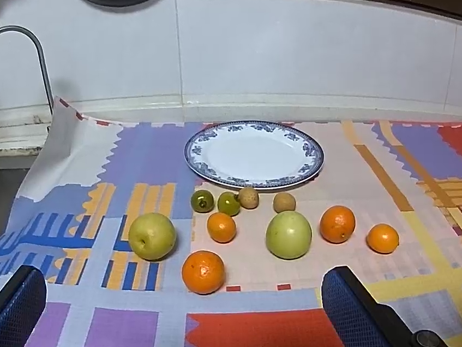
Query: Is the orange at (x=204, y=266) small enough across to fit a 2 cm opening?
Result: No.
Query: Which object lies further away from the lens, the plate at (x=243, y=153) or the orange at (x=204, y=266)?
Result: The plate.
